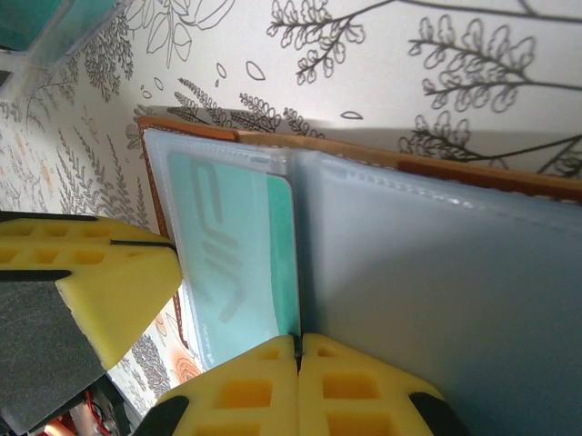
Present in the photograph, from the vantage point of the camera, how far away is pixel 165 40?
107mm

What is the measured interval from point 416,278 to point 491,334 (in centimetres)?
1.5

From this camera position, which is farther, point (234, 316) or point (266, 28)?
point (234, 316)

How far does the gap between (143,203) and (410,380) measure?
0.130 meters

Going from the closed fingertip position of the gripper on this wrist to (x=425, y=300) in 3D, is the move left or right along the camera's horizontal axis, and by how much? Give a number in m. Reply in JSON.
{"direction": "right", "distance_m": 0.024}

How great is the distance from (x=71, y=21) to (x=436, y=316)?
154 millimetres

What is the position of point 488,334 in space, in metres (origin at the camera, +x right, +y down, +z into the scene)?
(0.034, 0.020, 0.061)

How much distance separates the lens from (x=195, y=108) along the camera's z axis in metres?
0.107

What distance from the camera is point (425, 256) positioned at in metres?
0.065

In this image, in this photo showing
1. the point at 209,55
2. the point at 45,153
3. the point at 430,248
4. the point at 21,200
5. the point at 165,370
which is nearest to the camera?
the point at 430,248

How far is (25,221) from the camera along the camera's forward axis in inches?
5.04

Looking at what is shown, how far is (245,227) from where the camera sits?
9.5 cm

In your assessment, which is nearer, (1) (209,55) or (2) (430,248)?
(2) (430,248)

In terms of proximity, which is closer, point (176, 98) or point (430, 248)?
point (430, 248)

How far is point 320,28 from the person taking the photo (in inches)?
2.76

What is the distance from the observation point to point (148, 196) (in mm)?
149

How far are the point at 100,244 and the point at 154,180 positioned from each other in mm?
29

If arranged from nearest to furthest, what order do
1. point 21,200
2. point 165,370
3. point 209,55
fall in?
point 209,55, point 165,370, point 21,200

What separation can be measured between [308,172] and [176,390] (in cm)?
5.0

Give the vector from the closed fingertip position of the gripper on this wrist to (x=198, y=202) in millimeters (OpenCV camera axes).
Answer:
(-30, -40, 14)

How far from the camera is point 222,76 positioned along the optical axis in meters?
0.094

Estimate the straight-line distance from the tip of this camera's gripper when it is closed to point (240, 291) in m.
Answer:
0.026

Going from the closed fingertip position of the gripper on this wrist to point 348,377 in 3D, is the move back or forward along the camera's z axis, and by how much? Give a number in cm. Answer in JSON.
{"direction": "back", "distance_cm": 2.2}

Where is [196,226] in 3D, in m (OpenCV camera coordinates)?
(-0.031, 0.003, 0.113)

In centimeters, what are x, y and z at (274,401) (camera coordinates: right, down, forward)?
(-0.3, 3.2, 6.2)

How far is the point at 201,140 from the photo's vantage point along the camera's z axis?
0.101m
